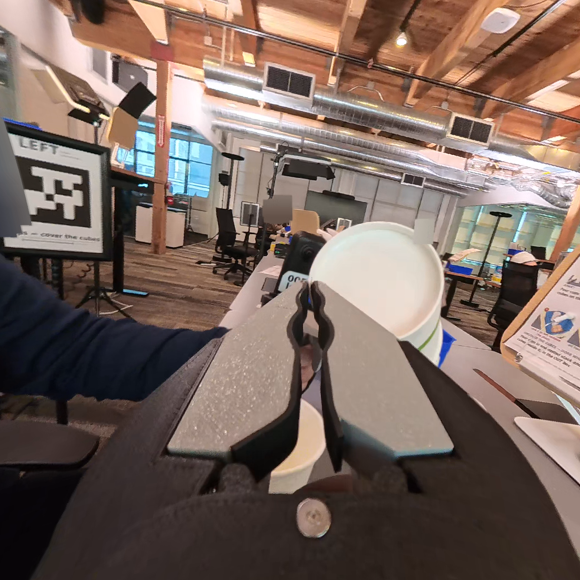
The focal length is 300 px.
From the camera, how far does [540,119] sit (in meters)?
4.897

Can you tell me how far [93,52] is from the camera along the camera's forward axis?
198.09 inches

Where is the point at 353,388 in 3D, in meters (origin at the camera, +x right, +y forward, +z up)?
(0.017, 0.076, -0.027)

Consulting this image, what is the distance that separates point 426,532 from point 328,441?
0.035 meters

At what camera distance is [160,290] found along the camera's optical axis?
3426 millimetres

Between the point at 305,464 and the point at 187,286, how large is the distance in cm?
375.0

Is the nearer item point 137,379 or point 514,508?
point 514,508

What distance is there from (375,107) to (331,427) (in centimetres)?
517.1

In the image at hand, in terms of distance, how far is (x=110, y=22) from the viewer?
15.032 ft

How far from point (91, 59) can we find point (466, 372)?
6.571 m

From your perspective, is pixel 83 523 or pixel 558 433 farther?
pixel 558 433

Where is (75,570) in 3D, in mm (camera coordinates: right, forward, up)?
(-33, 46, -44)

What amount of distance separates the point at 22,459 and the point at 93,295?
1.968 meters

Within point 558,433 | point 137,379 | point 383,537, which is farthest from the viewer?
point 558,433

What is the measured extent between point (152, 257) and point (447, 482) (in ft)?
17.922

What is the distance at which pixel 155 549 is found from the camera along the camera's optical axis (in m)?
0.044

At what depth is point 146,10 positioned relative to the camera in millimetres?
4093

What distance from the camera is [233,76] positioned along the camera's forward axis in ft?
14.152

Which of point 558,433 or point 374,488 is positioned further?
point 558,433

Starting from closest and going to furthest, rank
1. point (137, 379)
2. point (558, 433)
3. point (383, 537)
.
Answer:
point (383, 537)
point (137, 379)
point (558, 433)

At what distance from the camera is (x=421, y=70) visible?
431.9cm

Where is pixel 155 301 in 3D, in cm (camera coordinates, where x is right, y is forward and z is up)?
(-129.3, 304.3, -15.1)

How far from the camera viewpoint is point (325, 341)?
0.352 feet
